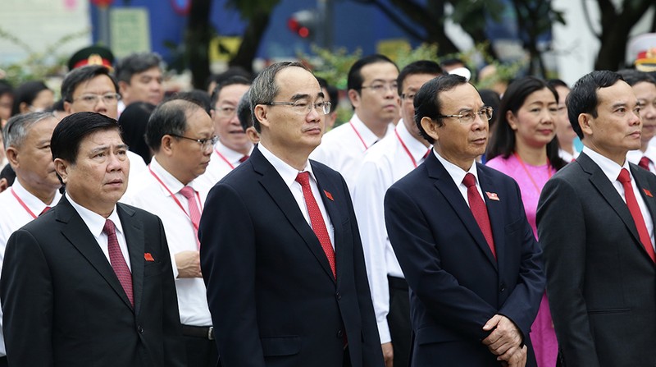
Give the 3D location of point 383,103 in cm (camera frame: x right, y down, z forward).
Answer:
(42, -60, 1527)

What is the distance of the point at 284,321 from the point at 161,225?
1219 mm

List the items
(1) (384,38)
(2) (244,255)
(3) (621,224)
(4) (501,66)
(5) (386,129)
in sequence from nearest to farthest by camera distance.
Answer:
(2) (244,255) → (3) (621,224) → (5) (386,129) → (4) (501,66) → (1) (384,38)

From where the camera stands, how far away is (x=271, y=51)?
42562 mm

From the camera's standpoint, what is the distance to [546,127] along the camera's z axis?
1317 centimetres

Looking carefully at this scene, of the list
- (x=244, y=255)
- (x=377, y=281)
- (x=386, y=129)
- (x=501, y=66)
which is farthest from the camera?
(x=501, y=66)

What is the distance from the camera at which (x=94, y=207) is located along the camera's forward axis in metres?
9.42

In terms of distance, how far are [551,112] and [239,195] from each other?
480 cm

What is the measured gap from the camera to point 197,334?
11.4 meters

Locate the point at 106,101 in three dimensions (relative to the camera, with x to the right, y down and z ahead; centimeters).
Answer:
(-161, -60, 1477)

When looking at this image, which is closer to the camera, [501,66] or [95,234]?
[95,234]

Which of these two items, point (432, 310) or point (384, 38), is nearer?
point (432, 310)

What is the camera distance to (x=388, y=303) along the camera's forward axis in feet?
40.9

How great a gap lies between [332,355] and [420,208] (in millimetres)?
1273

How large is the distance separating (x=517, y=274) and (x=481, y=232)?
1.05ft

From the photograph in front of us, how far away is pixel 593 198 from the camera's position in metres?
10.7

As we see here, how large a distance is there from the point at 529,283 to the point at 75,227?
2356mm

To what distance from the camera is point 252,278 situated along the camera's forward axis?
892 centimetres

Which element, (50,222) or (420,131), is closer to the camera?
(50,222)

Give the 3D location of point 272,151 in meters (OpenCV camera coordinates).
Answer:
(-0.26, -0.15, 9.52)

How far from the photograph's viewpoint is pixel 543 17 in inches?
1019

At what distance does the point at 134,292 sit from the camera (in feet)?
30.3

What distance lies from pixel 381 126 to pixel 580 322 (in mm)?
5143
